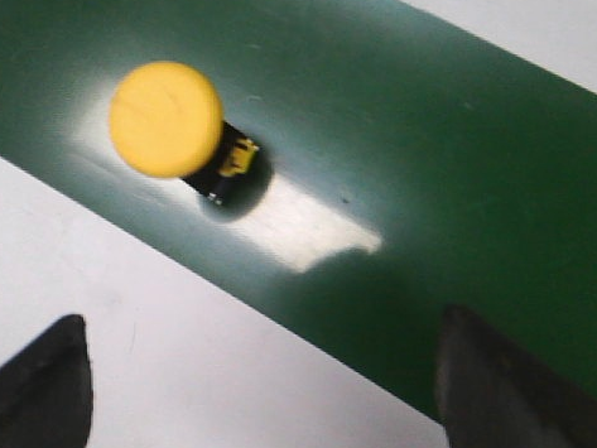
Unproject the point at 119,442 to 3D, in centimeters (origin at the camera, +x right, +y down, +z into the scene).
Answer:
(-9.5, 11.5, 33.4)

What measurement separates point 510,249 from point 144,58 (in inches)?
6.96

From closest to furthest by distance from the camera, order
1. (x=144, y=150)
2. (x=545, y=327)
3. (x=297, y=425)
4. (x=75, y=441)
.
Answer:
(x=75, y=441), (x=144, y=150), (x=545, y=327), (x=297, y=425)

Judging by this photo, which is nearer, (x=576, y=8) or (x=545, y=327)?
(x=545, y=327)

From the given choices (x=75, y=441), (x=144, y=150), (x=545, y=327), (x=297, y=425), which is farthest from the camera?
(x=297, y=425)

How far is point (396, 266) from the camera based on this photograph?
0.859 ft

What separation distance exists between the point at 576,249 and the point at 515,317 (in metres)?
0.037

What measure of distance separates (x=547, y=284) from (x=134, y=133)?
0.175m

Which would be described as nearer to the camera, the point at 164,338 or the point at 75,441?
the point at 75,441

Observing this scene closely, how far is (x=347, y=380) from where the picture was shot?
32.9cm

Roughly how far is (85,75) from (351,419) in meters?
0.215

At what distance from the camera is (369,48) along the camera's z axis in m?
0.267

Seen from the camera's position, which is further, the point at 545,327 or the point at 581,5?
the point at 581,5

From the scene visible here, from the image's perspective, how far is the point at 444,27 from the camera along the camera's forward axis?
266 millimetres

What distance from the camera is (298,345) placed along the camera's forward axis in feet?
1.088

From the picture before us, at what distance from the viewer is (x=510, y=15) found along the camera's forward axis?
33.4cm

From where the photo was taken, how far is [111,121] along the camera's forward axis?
178mm

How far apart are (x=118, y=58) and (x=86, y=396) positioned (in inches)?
7.90

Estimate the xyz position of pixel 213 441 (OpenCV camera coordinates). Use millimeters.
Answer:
(-44, 113, 331)

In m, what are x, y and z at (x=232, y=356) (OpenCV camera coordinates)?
(-0.035, 0.070, 0.333)

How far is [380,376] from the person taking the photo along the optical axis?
0.260 m

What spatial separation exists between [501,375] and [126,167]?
21.2 cm

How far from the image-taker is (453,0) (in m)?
0.335
